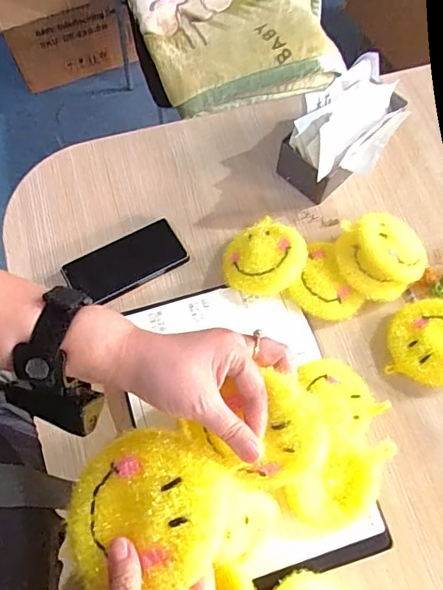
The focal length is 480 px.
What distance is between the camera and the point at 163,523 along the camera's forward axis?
319mm

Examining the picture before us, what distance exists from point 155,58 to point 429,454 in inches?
39.45

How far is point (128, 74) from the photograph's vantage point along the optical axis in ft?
5.644

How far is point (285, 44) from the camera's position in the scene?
1.174 m

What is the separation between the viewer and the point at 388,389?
0.627 meters

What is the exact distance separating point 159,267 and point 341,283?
0.815 ft

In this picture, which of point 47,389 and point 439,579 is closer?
point 47,389

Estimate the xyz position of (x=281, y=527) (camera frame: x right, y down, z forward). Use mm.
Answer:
(69, 267, 550)

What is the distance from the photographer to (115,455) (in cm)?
34.4

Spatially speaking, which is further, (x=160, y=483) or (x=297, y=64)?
(x=297, y=64)

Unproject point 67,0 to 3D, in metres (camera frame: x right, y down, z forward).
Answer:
(-0.433, -0.829, 1.362)

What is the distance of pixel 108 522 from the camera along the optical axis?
1.076 ft

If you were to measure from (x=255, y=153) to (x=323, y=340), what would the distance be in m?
0.312

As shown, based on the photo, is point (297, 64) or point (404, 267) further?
point (297, 64)

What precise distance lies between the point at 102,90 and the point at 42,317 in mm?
1589

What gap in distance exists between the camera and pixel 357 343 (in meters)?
0.646

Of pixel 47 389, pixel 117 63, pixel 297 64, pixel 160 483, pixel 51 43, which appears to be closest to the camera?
pixel 160 483

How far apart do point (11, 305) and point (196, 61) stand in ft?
3.224

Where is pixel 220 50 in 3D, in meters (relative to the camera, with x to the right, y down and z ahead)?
(-0.003, -0.579, 1.141)

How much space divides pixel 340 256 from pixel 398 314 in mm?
111

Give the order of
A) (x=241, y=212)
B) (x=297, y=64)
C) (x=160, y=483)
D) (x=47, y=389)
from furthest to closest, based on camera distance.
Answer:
(x=297, y=64) → (x=241, y=212) → (x=47, y=389) → (x=160, y=483)

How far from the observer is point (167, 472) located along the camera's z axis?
1.081 feet

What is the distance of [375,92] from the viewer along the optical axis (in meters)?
0.708
